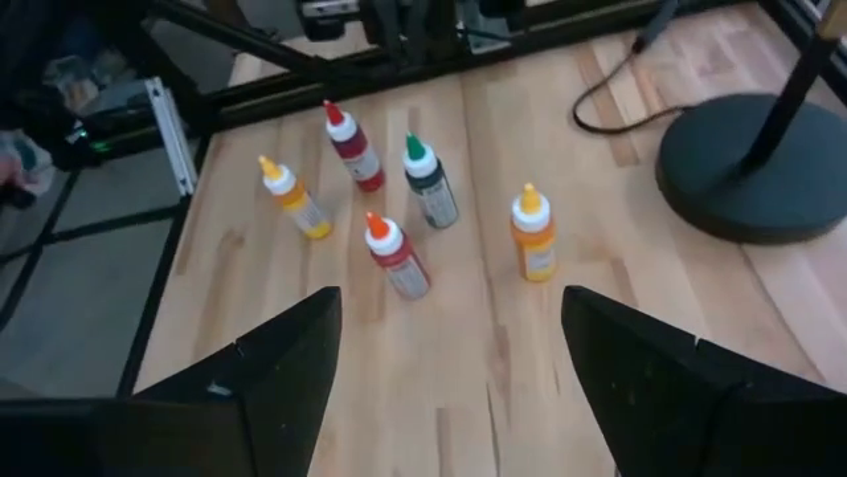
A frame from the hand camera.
Suppose a half-photo thumbnail must exclude the small bottle seen at (283, 184). Which half, right or left, should it show? Answer in JSON.
Answer: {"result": "right"}
On a round trip from its current spot to the white cap seen at (384, 245) and back, does the gripper's outbound leg head left in the camera view? Answer in JSON.
Answer: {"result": "yes"}
